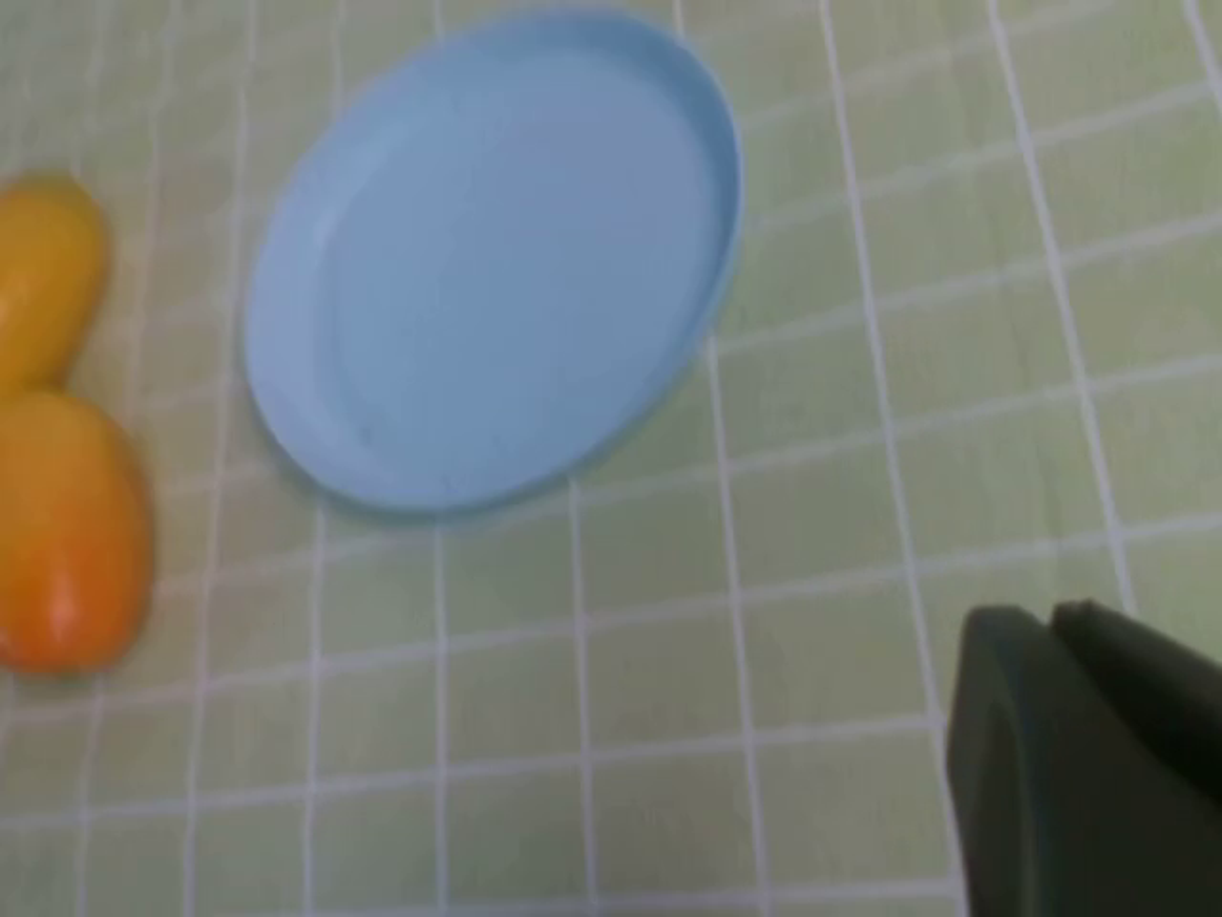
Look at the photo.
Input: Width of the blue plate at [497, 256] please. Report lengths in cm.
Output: 19.5 cm
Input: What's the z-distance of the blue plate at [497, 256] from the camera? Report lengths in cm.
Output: 41.4 cm
